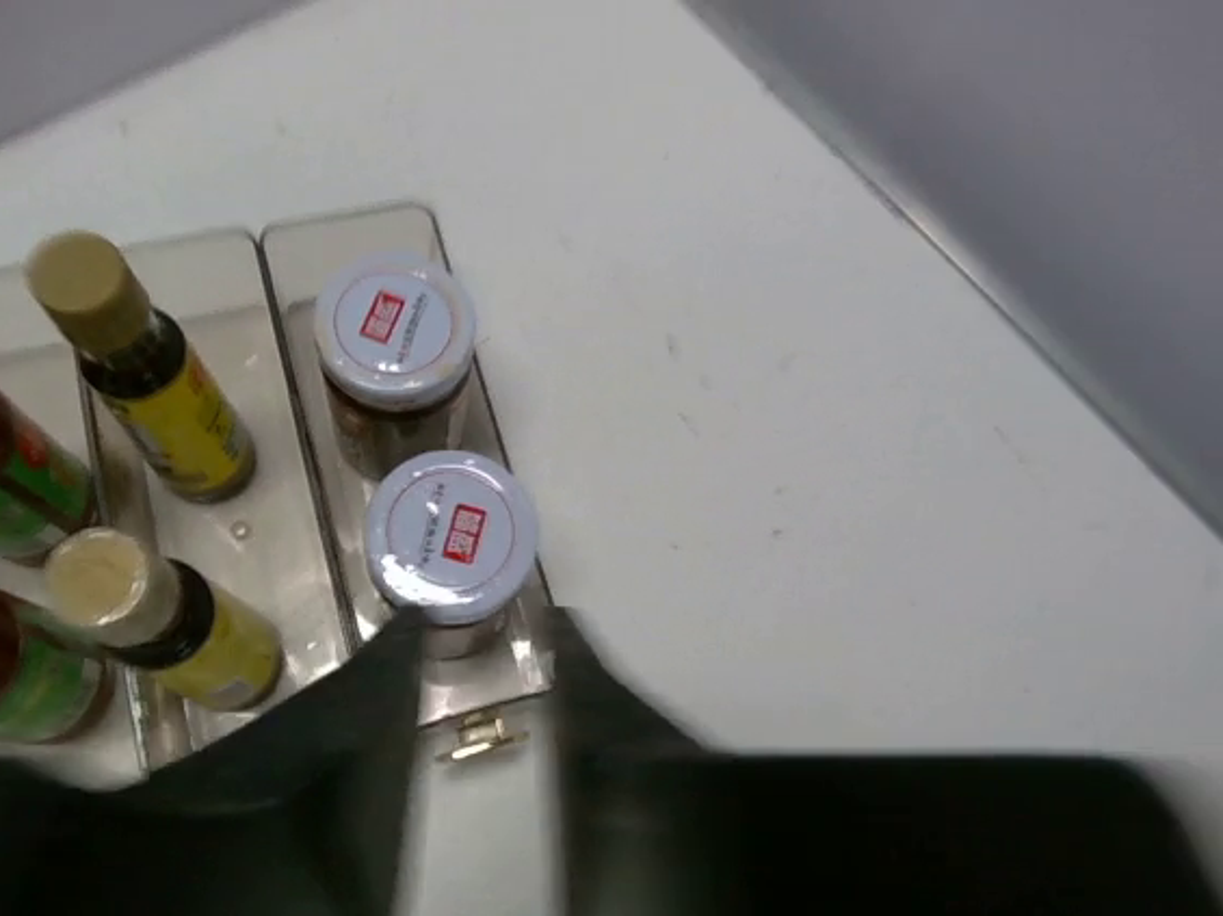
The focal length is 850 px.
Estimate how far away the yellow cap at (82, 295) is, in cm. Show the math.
Physical size ≈ 2.7 cm
Endpoints: (52, 320), (125, 262)
Size in the image = √((125 - 52)² + (320 - 262)²) = 93 px
Depth = focal length × physical size / size in the image = 850 × 2.7 / 93 = 24.7 cm
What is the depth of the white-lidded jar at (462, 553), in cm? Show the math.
Physical size ≈ 6.4 cm
Endpoints: (396, 468), (506, 610)
Size in the image = √((506 - 396)² + (610 - 468)²) = 180 px
Depth = focal length × physical size / size in the image = 850 × 6.4 / 180 = 30.2 cm
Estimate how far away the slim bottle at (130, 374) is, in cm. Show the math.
Physical size ≈ 3.5 cm
Endpoints: (101, 397), (182, 335)
Size in the image = √((182 - 101)² + (397 - 335)²) = 102 px
Depth = focal length × physical size / size in the image = 850 × 3.5 / 102 = 29.2 cm
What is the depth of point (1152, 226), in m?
0.43
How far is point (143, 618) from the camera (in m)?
0.23
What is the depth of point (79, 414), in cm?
39.7
